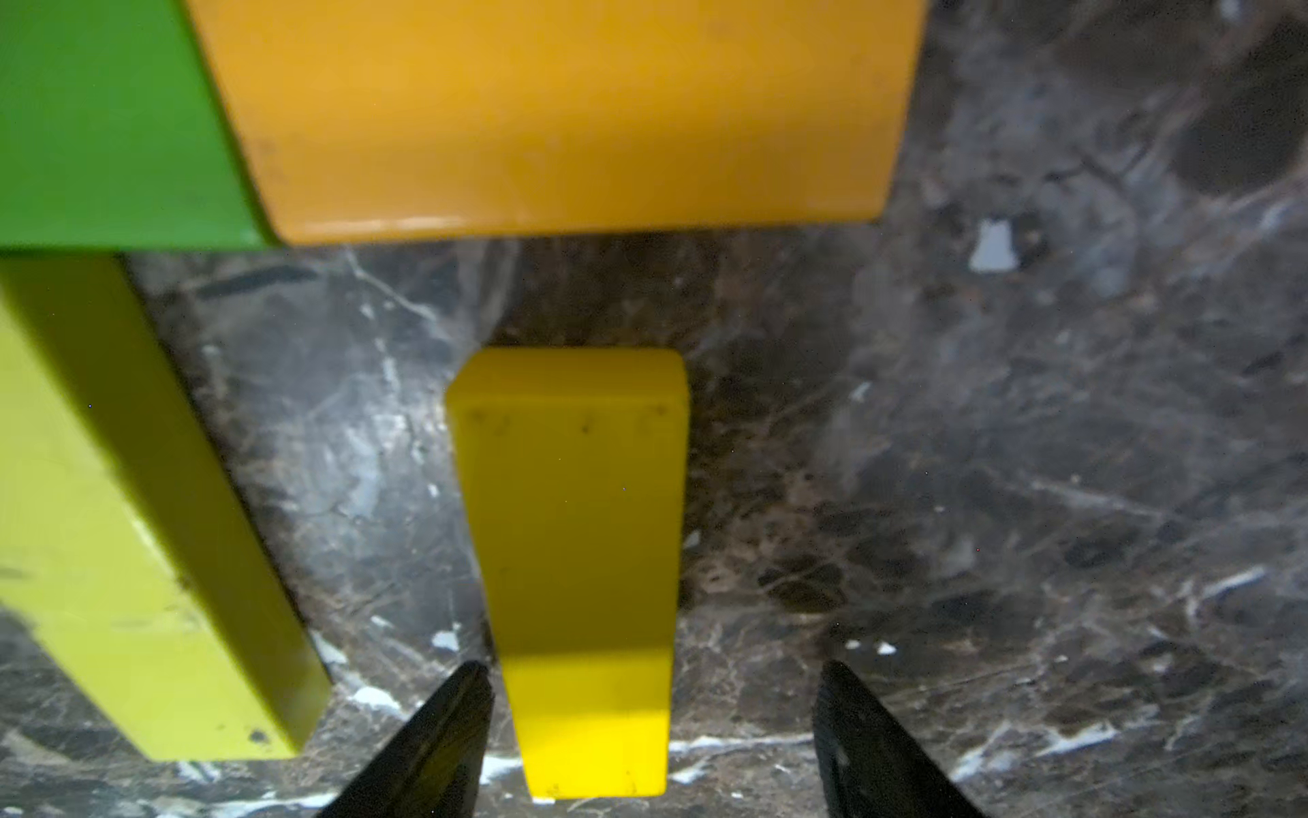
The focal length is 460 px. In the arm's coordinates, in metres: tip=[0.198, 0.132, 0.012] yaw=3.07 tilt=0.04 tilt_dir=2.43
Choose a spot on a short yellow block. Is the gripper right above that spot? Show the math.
Short yellow block: at (138, 581)
Spot straight below the gripper: (650, 678)
Error right in the image ≈ -0.076 m
Error up in the image ≈ 0.038 m
Image right, in the arm's axes = (cos(yaw), sin(yaw)) = (cos(3.07), sin(3.07)) = (-0.997, 0.072)
Image up, in the arm's axes = (-sin(yaw), cos(yaw)) = (-0.072, -0.997)
Move = error right × image right + error up × image up = -0.076 × (-0.997, 0.072) + 0.038 × (-0.072, -0.997) = (0.073, -0.043) m
Target = tip + move = (0.198, 0.132) + (0.073, -0.043) = (0.271, 0.089) m
Length of the move = √(0.073² + (-0.043)²) = 0.085 m
Lined up (within 0.02 m)? 0.085 ≥ 0.02, so no
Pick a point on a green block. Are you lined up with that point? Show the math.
Green block: at (120, 160)
Spot straight below the gripper: (650, 678)
Error right in the image ≈ -0.049 m
Error up in the image ≈ 0.089 m
Image right, in the arm's axes = (cos(yaw), sin(yaw)) = (cos(3.07), sin(3.07)) = (-0.997, 0.072)
Image up, in the arm's axes = (-sin(yaw), cos(yaw)) = (-0.072, -0.997)
Move = error right × image right + error up × image up = -0.049 × (-0.997, 0.072) + 0.089 × (-0.072, -0.997) = (0.042, -0.092) m
Target = tip + move = (0.198, 0.132) + (0.042, -0.092) = (0.240, 0.040) m
Length of the move = √(0.042² + (-0.092)²) = 0.101 m
Lined up (within 0.02 m)? 0.101 ≥ 0.02, so no
